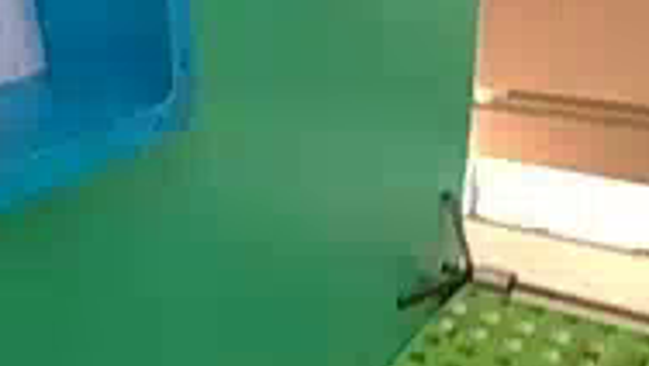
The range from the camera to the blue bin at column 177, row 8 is thirty-seven centimetres.
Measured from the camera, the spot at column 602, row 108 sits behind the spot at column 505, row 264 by eighty-five centimetres.
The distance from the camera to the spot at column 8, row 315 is forty-three centimetres.
